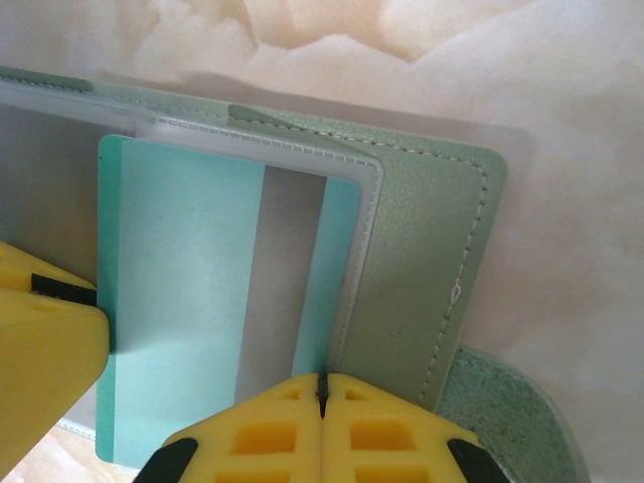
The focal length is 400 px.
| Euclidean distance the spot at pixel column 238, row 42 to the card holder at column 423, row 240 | 2.4 inches |
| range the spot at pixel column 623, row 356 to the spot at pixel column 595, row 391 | 0.4 inches |
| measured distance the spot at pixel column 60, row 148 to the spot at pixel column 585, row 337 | 5.0 inches |
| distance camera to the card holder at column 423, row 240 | 3.1 inches |
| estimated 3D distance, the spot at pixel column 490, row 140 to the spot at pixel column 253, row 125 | 1.9 inches |
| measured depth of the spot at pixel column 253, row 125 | 3.3 inches |
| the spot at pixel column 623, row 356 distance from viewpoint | 3.0 inches |
